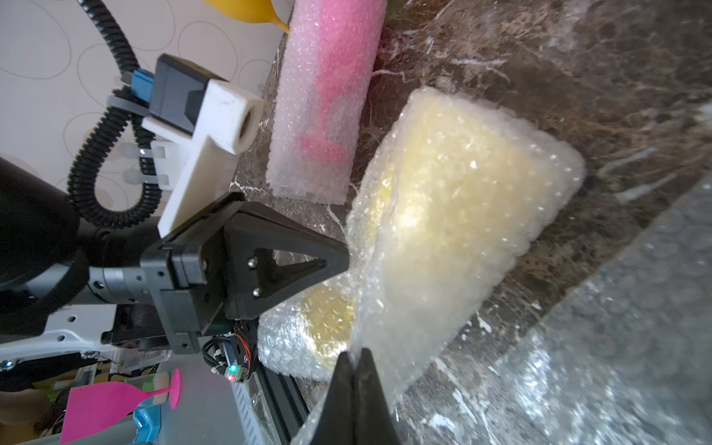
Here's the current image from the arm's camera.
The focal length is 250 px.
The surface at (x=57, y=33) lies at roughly 380 mm from the camera.
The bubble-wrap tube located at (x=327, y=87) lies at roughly 239 mm from the camera.
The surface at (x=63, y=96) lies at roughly 410 mm from the camera.
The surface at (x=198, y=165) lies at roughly 136 mm from the camera.
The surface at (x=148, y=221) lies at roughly 166 mm from the camera.
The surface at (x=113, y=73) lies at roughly 431 mm from the camera.
